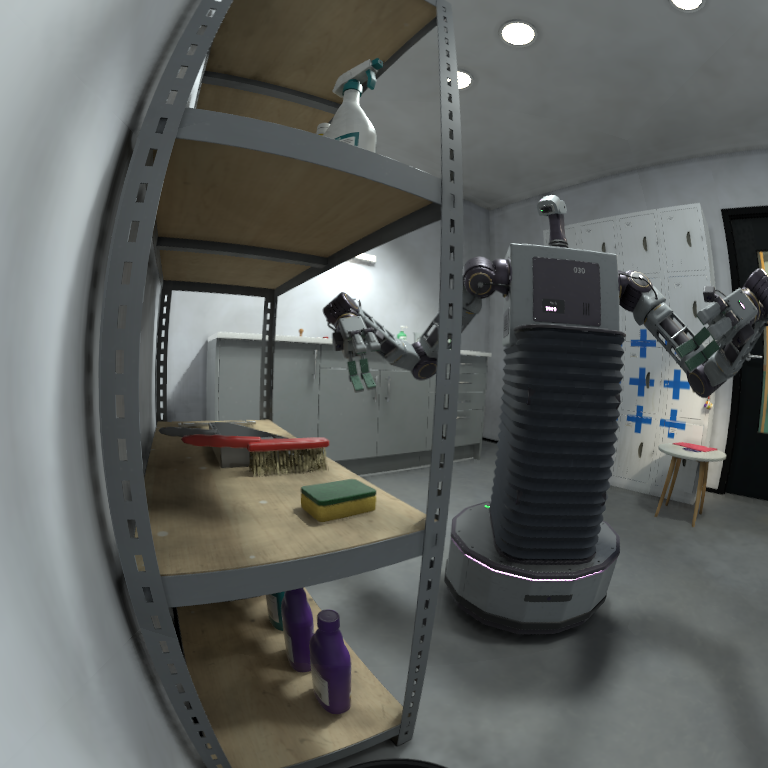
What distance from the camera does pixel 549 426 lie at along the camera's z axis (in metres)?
0.819

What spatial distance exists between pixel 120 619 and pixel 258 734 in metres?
0.450

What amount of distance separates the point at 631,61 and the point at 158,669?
2.831 metres

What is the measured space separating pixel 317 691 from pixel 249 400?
5.276 ft

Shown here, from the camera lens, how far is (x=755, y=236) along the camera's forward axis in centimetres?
144.3

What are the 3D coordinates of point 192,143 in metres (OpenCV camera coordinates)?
(-0.217, -0.272, 0.304)

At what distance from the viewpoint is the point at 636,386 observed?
204.8 cm

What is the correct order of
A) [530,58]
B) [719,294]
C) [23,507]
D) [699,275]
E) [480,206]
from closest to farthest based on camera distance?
1. [23,507]
2. [530,58]
3. [699,275]
4. [719,294]
5. [480,206]

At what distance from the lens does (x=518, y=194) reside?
3169 millimetres

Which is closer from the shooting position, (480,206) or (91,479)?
(91,479)

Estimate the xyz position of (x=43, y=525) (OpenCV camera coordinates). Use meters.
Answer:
(-0.187, 0.078, 0.124)

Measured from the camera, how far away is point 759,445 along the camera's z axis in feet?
4.957

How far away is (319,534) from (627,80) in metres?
2.675

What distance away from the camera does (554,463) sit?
82.4cm

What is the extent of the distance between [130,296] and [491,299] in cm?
383.0

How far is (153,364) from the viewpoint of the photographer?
1.077 meters

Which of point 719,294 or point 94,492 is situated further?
point 719,294

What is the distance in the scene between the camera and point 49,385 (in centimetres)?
15.4

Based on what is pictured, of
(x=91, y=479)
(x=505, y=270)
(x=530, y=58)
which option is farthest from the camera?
(x=530, y=58)

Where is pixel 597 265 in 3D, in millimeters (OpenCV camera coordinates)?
(623, -346, 886)

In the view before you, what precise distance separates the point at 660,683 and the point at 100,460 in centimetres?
125.8

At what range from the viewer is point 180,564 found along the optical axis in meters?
0.299
